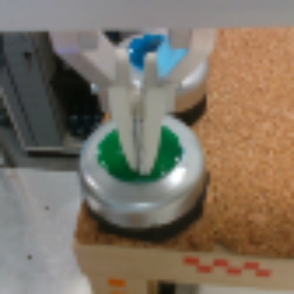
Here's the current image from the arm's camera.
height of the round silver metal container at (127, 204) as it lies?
38 mm
